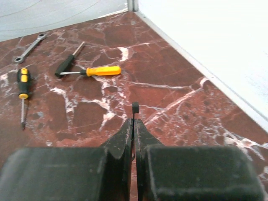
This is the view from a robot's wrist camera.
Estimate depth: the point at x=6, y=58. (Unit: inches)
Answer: 16.9 inches
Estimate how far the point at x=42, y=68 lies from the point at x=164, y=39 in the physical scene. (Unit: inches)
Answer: 12.6 inches
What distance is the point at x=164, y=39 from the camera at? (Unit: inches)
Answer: 17.7 inches
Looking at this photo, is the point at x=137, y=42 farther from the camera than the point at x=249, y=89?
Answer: Yes
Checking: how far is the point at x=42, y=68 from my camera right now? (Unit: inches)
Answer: 15.5 inches
